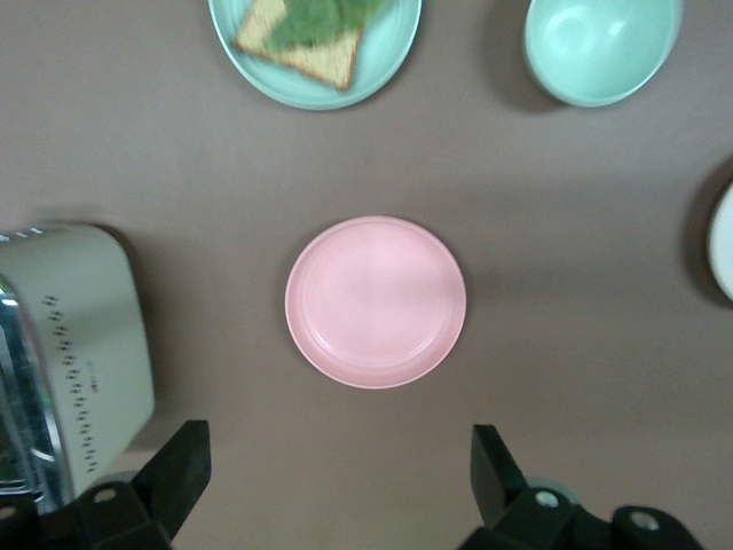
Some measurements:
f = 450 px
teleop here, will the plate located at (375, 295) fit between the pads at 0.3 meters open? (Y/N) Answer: Y.
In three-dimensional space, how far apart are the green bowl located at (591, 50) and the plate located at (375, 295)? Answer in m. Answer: 0.33 meters.
